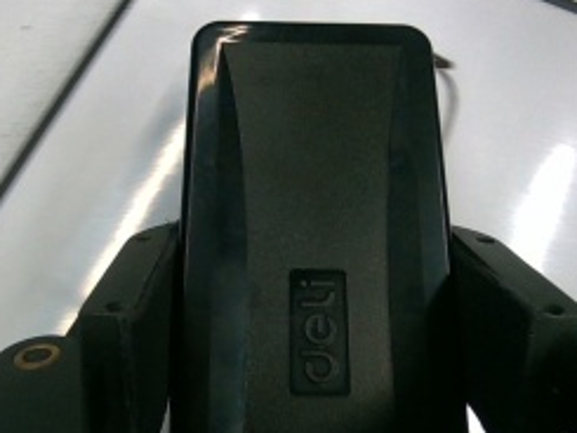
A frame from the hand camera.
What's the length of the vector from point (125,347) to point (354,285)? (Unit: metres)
0.036 metres

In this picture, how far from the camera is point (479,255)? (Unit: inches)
3.2 inches

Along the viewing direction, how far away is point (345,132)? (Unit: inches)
3.5 inches

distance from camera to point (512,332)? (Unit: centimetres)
6.7 centimetres

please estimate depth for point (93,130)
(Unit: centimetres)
13.0 centimetres

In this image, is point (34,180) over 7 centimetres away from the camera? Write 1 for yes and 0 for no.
1

